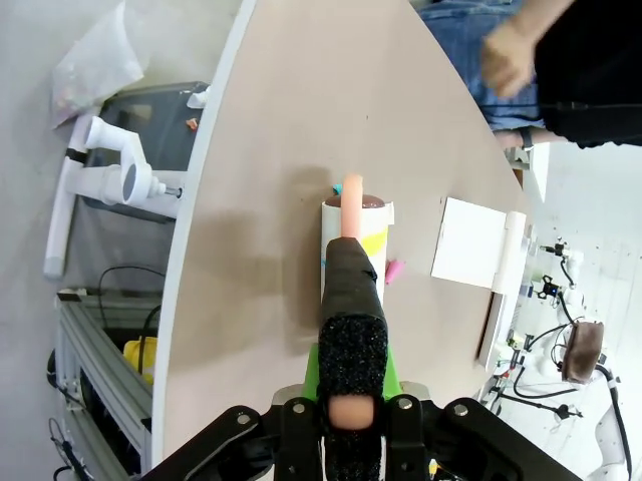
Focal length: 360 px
distance from camera to pixel (615, 166)?
Answer:
269.6cm, roughly.
Camera distance of pixel (249, 389)?
Answer:
It's 23.3cm away.
Depth of pixel (634, 203) from the viewer?
Answer:
The depth is 256.3cm.
Camera-to-pixel (77, 256) range?
Answer:
Depth: 77.9cm.
What's the spatial distance between pixel (77, 256) and pixel (634, 203)?
Answer:
Estimated: 407.9cm.
Straight-line distance, pixel (294, 52) to pixel (249, 389)?
Answer:
About 22.4cm.
